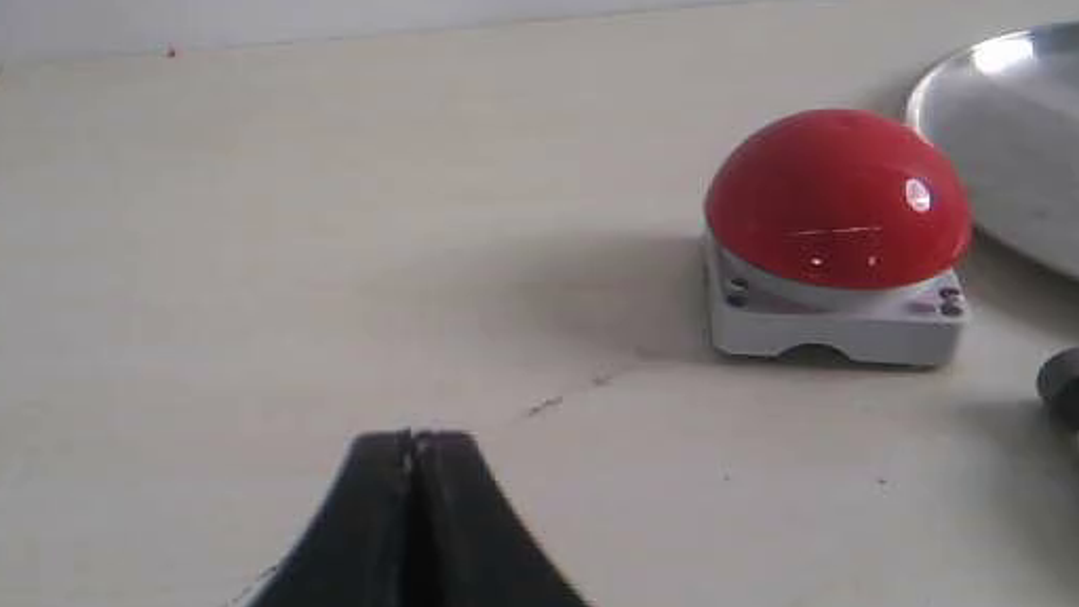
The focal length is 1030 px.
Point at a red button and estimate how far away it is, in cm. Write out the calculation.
Pixel: (837, 199)
Edges: (831, 351), (842, 111)
Apparent span = √((842 - 831)² + (351 - 111)²) = 240 px
Real span ≈ 8.7 cm
Depth = focal length × real span / apparent span = 1030 × 8.7 / 240 = 37.3 cm
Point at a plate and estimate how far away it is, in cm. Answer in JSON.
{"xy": [1012, 121], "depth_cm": 49.6}
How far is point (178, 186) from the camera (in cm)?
54.6
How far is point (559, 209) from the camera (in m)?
0.487
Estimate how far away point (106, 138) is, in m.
0.602
